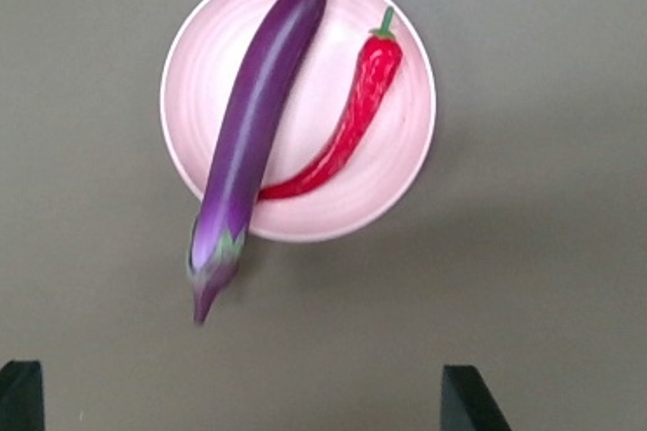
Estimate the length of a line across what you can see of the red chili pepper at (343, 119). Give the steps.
True size ≈ 13.8 cm
Opposite edges: (289, 198), (397, 42)
Size in pixels = sqrt((397 - 289)^2 + (198 - 42)^2) = 190 px
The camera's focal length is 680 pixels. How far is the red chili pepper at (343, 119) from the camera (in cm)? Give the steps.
Distance from the camera = focal length * true size / size in pixels = 680 * 13.8 / 190 = 49.4 cm
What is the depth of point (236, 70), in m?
0.499
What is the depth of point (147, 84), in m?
0.520
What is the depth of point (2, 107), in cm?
53.9
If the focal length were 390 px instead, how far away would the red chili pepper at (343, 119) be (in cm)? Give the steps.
Distance from the camera = focal length * true size / size in pixels = 390 * 13.8 / 190 = 28.3 cm
